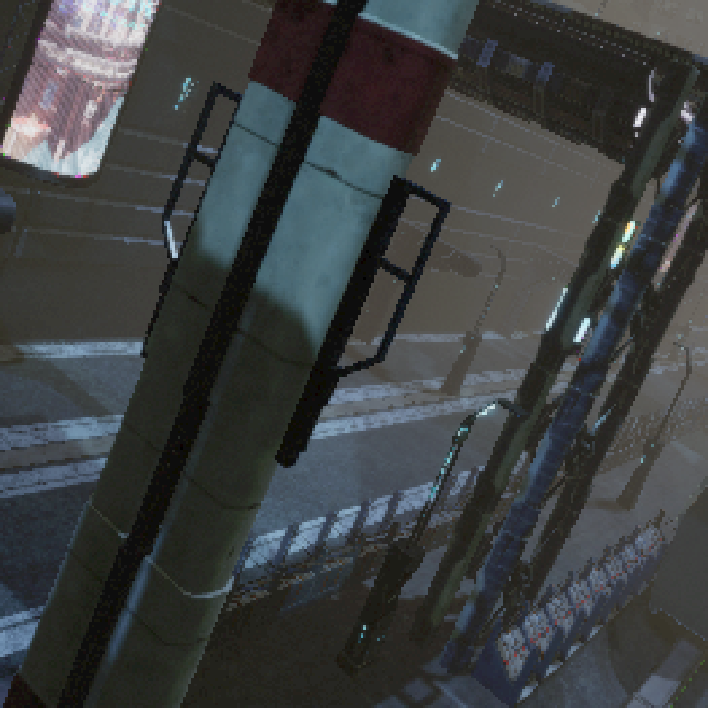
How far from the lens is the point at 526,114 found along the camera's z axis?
53.7 feet

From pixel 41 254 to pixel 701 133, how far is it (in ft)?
51.9

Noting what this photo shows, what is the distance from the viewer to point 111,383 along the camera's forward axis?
911 inches

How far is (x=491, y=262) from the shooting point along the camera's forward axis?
3953 cm

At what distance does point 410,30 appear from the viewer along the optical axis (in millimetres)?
8390

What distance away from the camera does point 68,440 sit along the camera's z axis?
20.1 metres

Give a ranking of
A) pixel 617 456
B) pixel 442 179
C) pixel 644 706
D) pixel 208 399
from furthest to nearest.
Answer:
1. pixel 442 179
2. pixel 617 456
3. pixel 644 706
4. pixel 208 399

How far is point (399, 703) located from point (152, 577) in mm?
6927

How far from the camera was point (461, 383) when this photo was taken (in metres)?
31.9

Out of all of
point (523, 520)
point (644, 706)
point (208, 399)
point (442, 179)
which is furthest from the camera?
point (442, 179)

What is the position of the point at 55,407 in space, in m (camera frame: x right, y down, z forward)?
(-6.42, 1.03, 21.05)

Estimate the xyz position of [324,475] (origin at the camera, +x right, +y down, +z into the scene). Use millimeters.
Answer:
(-518, 2911, 22637)

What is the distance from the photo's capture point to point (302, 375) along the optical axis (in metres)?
9.62

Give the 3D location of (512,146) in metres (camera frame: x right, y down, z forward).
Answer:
(6.99, -9.04, 35.85)

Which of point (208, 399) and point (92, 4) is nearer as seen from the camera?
point (208, 399)

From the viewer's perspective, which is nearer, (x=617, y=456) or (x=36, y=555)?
(x=36, y=555)

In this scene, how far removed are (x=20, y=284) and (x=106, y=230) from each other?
234 cm

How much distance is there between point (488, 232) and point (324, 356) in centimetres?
2980

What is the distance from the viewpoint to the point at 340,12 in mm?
8739

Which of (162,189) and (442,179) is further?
(442,179)

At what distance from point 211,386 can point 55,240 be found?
44.8 ft

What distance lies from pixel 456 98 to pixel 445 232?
20.4 ft

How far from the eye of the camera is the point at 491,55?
51.9ft
